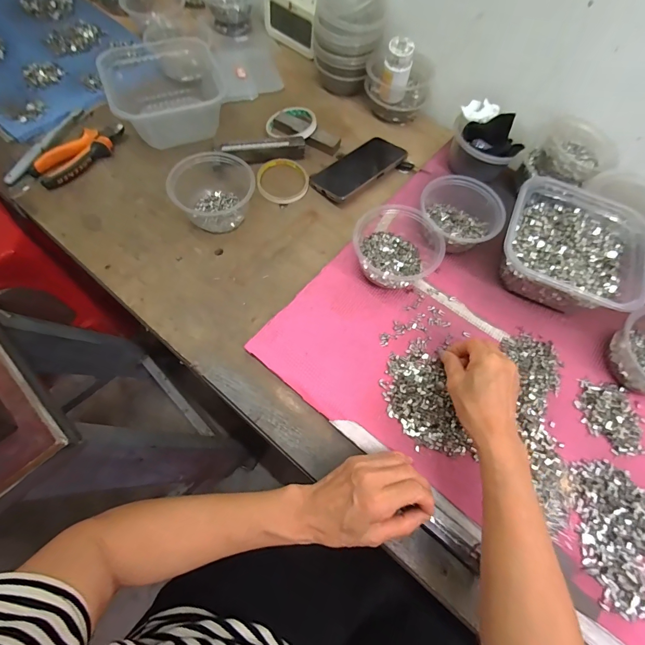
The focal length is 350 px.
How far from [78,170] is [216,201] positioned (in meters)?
0.212

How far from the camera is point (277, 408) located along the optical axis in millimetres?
423

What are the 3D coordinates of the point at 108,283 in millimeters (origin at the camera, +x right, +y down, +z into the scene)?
(-280, -51, 462)

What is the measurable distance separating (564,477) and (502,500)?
0.149m

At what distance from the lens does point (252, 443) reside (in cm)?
106.2

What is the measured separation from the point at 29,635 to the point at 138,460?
414 mm

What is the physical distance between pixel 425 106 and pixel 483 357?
0.503 metres

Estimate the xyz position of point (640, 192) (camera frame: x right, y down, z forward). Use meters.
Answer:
(0.482, -0.198, 0.535)

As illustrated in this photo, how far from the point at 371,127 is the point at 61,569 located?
70.9cm

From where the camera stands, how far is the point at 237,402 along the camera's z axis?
0.421m

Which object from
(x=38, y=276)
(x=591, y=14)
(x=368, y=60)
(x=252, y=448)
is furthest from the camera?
(x=252, y=448)

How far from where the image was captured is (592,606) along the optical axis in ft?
1.144

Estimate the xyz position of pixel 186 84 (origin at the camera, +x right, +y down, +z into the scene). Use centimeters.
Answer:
(-23.8, -41.7, 61.6)

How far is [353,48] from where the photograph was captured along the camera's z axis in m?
0.591

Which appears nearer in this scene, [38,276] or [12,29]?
[12,29]

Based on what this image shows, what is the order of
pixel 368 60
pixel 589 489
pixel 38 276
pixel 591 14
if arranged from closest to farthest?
pixel 589 489
pixel 591 14
pixel 368 60
pixel 38 276

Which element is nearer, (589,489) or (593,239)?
(589,489)

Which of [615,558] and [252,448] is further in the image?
[252,448]

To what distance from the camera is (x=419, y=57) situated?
588 millimetres

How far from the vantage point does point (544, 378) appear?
1.438 feet

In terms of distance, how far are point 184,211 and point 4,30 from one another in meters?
0.537

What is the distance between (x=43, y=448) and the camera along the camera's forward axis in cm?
41.9

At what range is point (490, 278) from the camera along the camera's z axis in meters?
0.502
